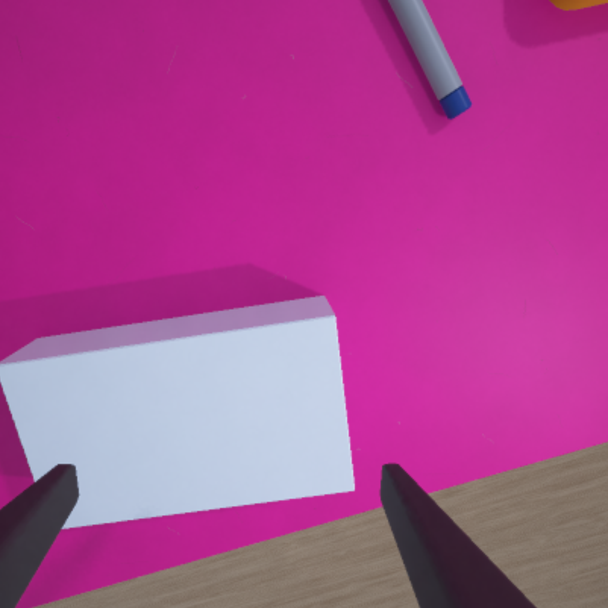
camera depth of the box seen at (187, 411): 23.9 centimetres.
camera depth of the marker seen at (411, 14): 24.3 centimetres.
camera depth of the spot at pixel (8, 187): 25.5 centimetres.
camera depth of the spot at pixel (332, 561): 140.2 centimetres.
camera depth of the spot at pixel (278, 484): 25.2 centimetres.
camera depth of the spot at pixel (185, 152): 25.9 centimetres.
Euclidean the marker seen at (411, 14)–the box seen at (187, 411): 22.1 centimetres.
